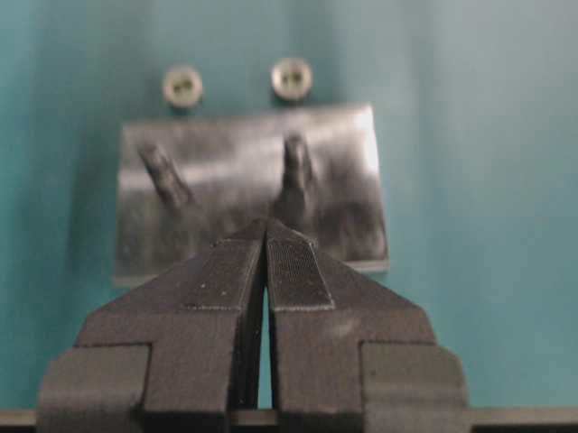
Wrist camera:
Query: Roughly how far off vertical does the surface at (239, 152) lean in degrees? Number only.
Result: 89
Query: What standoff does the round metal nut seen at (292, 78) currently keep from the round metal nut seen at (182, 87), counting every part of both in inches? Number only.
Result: 1.8
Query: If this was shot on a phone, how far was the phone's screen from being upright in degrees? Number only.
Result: 68
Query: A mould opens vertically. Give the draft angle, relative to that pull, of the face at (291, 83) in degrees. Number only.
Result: 80
